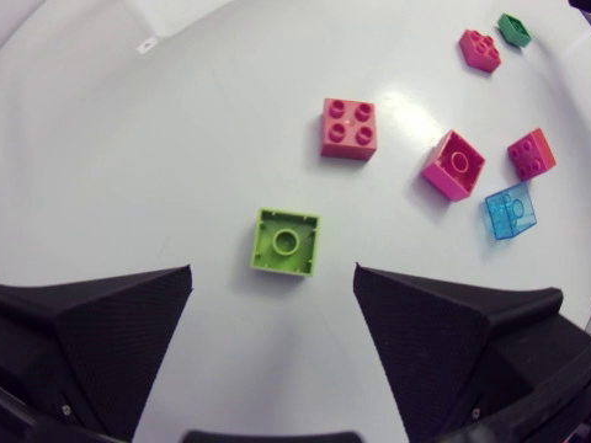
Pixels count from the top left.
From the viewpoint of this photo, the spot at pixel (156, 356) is 0.076 m away.
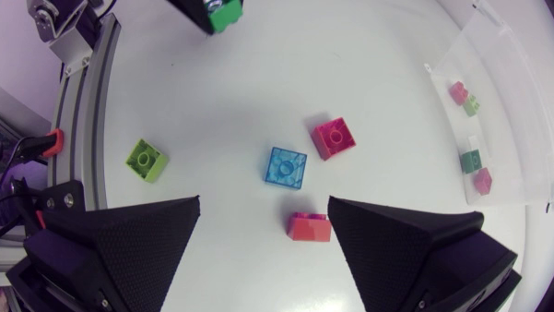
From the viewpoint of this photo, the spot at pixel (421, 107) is 0.247 m away.
